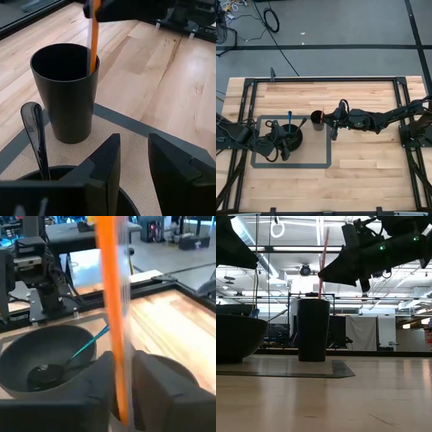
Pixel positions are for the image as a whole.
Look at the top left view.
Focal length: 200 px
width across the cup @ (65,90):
2.6 in
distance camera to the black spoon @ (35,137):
7.3 in
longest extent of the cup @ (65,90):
5.4 in
